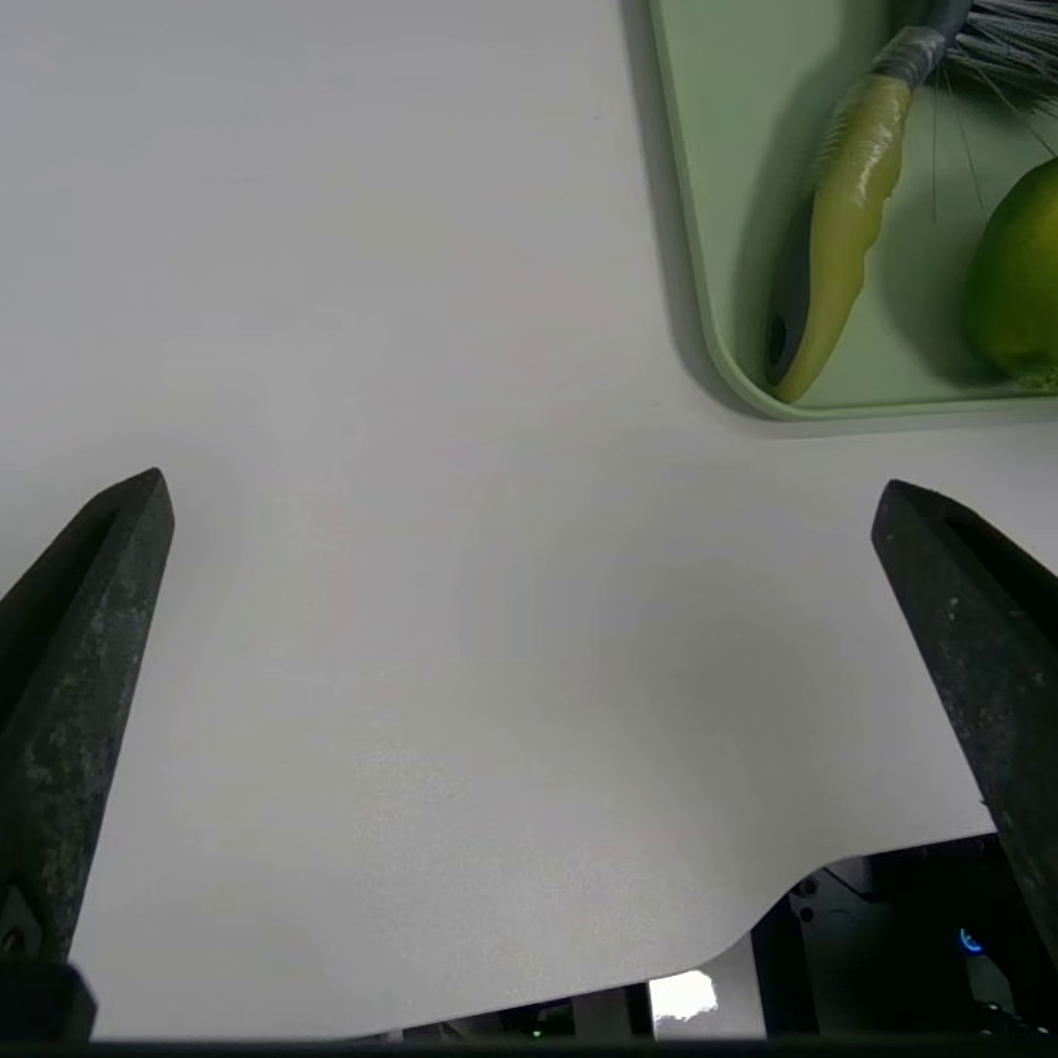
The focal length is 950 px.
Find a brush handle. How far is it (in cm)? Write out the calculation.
Location: (836, 225)
Edge pixels: (780, 398), (885, 74)
Span in the image = √((885 - 780)² + (398 - 74)²) = 341 px
Actual span ≈ 11.8 cm
Depth = focal length · actual span / span in the image = 950 · 11.8 / 341 = 32.9 cm
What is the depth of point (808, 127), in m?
0.34
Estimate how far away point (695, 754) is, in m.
0.30
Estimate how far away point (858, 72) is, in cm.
35.5
